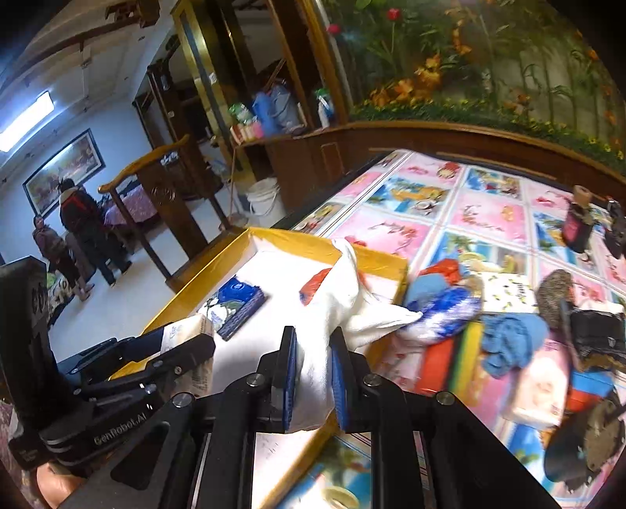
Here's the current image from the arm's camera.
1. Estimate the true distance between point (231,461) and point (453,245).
Looks like 32.4 cm.
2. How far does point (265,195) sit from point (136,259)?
Close to 219.9 cm.
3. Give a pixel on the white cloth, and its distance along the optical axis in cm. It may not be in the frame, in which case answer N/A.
(344,298), 14.1 cm
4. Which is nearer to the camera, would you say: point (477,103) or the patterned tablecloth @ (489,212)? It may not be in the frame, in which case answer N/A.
The patterned tablecloth @ (489,212) sits closer.
